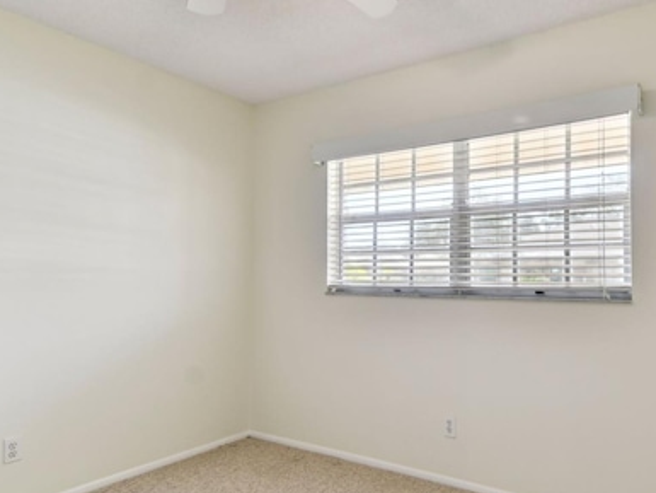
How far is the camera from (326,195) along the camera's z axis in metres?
3.36

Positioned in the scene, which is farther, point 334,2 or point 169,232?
point 169,232

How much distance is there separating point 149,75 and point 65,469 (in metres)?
2.24

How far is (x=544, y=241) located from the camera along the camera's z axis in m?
2.37

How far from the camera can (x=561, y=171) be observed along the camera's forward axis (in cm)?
233

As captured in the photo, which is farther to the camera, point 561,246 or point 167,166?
point 167,166

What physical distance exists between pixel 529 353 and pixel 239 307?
208 centimetres

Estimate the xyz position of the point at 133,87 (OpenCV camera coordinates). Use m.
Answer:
(-1.09, -0.91, 3.20)

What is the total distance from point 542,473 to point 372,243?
1598 mm

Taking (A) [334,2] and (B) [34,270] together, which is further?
(B) [34,270]

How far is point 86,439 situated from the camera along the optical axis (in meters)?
2.93

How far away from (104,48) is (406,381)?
251 centimetres

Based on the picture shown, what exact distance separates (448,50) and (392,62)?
1.16 ft

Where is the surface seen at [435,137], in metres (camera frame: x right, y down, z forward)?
(0.62, -0.61, 2.78)

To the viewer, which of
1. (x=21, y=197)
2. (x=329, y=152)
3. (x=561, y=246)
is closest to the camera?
(x=561, y=246)

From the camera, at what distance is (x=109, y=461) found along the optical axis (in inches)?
119

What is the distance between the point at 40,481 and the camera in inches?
108

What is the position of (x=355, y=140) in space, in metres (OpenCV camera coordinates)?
(0.19, -0.65, 3.15)

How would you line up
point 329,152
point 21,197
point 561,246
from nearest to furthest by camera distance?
point 561,246, point 21,197, point 329,152

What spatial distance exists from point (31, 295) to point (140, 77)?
4.51 ft

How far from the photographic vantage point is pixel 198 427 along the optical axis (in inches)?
135

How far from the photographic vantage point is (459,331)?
2.67 meters

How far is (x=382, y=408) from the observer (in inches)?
117
